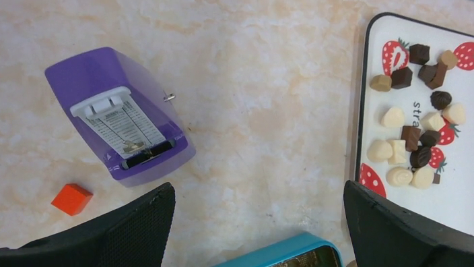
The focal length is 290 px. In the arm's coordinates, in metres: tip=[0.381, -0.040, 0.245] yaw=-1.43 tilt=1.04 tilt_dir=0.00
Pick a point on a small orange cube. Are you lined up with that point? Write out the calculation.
Small orange cube: pixel (71, 201)
Going straight down, the gripper lands at: (216, 192)
Gap right in the picture: about -0.155 m
Gap up in the picture: about -0.010 m
Picture right, in the arm's axes = (cos(yaw), sin(yaw)) = (cos(-1.43), sin(-1.43)) = (0.140, -0.990)
Picture up, in the arm's axes = (-sin(yaw), cos(yaw)) = (0.990, 0.140)
Move = gap right * picture right + gap up * picture up = -0.155 * (0.140, -0.990) + (-0.010) * (0.990, 0.140) = (-0.032, 0.152) m
Goal = tip + move = (0.381, -0.040) + (-0.032, 0.152) = (0.349, 0.112) m
Distance to move = sqrt((-0.032)^2 + 0.152^2) = 0.155 m
Lined up (within 0.02 m)? 0.155 >= 0.02, so no
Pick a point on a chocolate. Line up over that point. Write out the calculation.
Chocolate: pixel (442, 98)
Going straight down, the gripper lands at: (216, 192)
Gap right in the picture: about 0.330 m
Gap up in the picture: about 0.142 m
Picture right, in the arm's axes = (cos(yaw), sin(yaw)) = (cos(-1.43), sin(-1.43)) = (0.140, -0.990)
Picture up, in the arm's axes = (-sin(yaw), cos(yaw)) = (0.990, 0.140)
Move = gap right * picture right + gap up * picture up = 0.330 * (0.140, -0.990) + 0.142 * (0.990, 0.140) = (0.187, -0.307) m
Goal = tip + move = (0.381, -0.040) + (0.187, -0.307) = (0.568, -0.347) m
Distance to move = sqrt(0.187^2 + (-0.307)^2) = 0.359 m
Lined up to begin with (within 0.02 m)? 0.359 >= 0.02, so no
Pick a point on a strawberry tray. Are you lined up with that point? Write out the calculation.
Strawberry tray: pixel (463, 201)
Going straight down, the gripper lands at: (216, 192)
Gap right in the picture: about 0.378 m
Gap up in the picture: about -0.011 m
Picture right, in the arm's axes = (cos(yaw), sin(yaw)) = (cos(-1.43), sin(-1.43)) = (0.140, -0.990)
Picture up, in the arm's axes = (-sin(yaw), cos(yaw)) = (0.990, 0.140)
Move = gap right * picture right + gap up * picture up = 0.378 * (0.140, -0.990) + (-0.011) * (0.990, 0.140) = (0.042, -0.376) m
Goal = tip + move = (0.381, -0.040) + (0.042, -0.376) = (0.423, -0.416) m
Distance to move = sqrt(0.042^2 + (-0.376)^2) = 0.378 m
Lined up (within 0.02 m)? 0.378 >= 0.02, so no
